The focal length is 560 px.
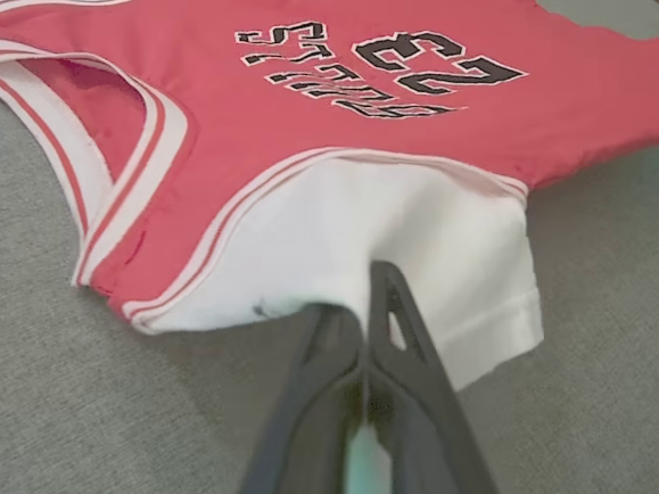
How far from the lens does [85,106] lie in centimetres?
28.0

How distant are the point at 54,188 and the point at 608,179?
12.13 inches

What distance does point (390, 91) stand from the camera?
30.6cm

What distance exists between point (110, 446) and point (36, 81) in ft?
0.635

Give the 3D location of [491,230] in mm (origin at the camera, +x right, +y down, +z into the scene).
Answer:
(47, -5, 159)

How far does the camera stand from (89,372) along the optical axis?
0.210 m

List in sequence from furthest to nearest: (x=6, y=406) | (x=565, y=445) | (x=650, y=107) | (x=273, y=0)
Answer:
(x=273, y=0)
(x=650, y=107)
(x=565, y=445)
(x=6, y=406)

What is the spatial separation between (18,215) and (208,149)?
0.282 feet

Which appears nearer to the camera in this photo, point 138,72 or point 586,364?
point 586,364

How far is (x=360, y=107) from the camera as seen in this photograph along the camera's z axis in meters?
0.287

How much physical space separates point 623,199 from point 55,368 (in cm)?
31.1

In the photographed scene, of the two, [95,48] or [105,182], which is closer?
[105,182]

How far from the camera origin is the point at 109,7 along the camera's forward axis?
0.332 meters

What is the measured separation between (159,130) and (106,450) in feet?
0.448

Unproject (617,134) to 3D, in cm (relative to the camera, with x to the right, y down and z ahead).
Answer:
(14.1, -5.5, 26.2)

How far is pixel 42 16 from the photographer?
0.310 metres

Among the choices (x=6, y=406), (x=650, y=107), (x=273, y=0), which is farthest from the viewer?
(x=273, y=0)

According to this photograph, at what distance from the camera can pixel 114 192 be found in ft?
0.766

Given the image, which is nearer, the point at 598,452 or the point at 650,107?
the point at 598,452

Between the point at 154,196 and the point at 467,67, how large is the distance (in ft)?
0.677

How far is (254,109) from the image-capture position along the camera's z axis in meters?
0.275

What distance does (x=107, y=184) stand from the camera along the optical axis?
24.9cm

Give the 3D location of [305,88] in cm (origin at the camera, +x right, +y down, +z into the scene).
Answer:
(-1.2, -8.5, 29.7)
